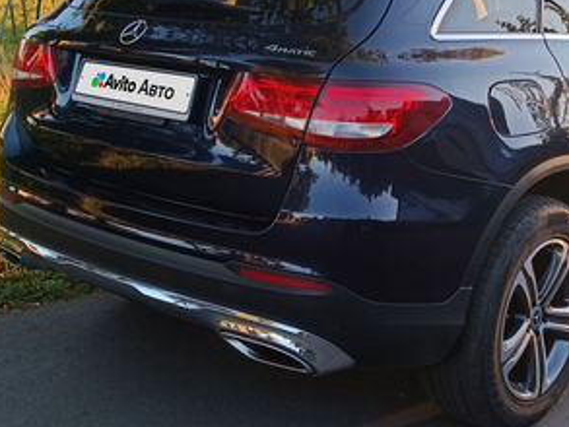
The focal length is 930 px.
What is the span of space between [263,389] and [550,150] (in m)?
1.38

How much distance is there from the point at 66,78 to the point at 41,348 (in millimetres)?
1186

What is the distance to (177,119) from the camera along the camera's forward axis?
116 inches

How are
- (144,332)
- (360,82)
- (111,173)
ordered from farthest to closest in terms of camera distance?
(144,332), (111,173), (360,82)

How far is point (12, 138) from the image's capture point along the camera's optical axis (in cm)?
358

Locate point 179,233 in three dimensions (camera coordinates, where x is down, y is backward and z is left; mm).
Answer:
(63, -2956, 330)

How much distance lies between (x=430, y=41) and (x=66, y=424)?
178 cm

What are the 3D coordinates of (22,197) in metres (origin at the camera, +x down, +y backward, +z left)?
(-0.06, -3.48, 0.97)

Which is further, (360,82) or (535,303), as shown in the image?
(535,303)

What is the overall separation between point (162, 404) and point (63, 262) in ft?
2.06

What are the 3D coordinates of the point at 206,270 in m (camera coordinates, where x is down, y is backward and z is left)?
(0.17, -2.86, 0.24)

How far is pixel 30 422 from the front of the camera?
10.7ft

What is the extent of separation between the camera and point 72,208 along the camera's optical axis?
3.27 meters

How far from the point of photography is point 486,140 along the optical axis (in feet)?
9.60

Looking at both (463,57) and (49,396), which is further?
(49,396)

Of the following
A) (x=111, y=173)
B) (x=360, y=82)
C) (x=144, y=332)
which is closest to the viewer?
(x=360, y=82)

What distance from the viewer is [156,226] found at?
3019 mm

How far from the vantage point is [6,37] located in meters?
17.9

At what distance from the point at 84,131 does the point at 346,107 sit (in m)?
1.03

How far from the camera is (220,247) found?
2.86 meters

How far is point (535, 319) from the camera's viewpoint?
10.9ft

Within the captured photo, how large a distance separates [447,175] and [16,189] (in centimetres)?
166

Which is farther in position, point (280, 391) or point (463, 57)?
point (280, 391)
